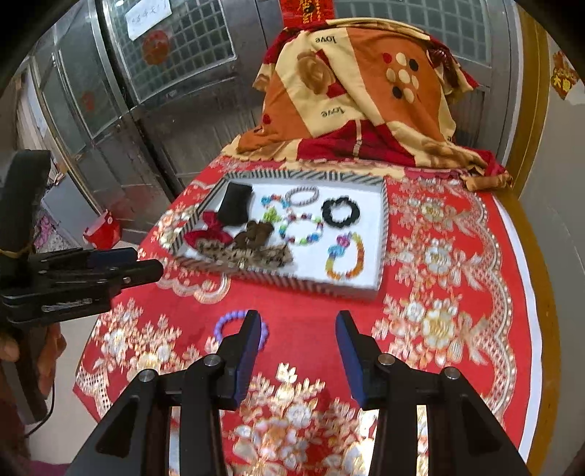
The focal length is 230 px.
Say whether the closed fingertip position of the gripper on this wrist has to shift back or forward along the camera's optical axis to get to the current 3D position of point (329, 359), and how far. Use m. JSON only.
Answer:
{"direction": "forward", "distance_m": 0.108}

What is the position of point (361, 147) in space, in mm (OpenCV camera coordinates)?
(151, -257, 456)

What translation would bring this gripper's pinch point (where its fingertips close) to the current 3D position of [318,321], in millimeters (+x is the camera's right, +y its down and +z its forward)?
(28, 39, 138)

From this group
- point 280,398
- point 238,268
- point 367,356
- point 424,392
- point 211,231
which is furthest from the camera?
point 211,231

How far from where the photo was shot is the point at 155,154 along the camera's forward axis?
3.330 ft

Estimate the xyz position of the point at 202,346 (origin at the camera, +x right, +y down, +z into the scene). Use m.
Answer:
(-0.124, 0.115, 0.268)

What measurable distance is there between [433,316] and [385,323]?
6.6 centimetres

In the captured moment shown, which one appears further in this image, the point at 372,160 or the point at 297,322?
the point at 372,160

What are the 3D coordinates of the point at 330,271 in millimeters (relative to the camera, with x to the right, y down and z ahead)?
(48, 16, 304)

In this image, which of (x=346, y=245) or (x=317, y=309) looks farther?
(x=346, y=245)

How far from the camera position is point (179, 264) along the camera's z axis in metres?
0.36

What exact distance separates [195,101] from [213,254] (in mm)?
820

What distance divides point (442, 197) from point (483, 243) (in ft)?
0.42

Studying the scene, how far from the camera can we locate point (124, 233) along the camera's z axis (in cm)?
193.9

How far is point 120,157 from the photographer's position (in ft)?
3.47

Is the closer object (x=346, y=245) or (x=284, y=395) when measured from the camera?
(x=284, y=395)

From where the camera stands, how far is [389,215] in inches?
13.92

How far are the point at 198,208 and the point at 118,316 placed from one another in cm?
26.2

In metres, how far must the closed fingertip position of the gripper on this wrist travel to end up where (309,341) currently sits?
0.14

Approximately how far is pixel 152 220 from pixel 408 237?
1850 mm

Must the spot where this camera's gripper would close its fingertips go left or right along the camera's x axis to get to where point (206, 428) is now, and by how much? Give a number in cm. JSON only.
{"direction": "left", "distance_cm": 2.6}

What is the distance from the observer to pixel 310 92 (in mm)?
471

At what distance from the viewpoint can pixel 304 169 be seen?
470 mm

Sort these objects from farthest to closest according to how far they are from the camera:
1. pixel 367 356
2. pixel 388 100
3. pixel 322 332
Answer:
1. pixel 388 100
2. pixel 322 332
3. pixel 367 356

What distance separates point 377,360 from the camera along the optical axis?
0.08 metres

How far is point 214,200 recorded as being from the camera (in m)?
0.43

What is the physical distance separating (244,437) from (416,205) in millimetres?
440
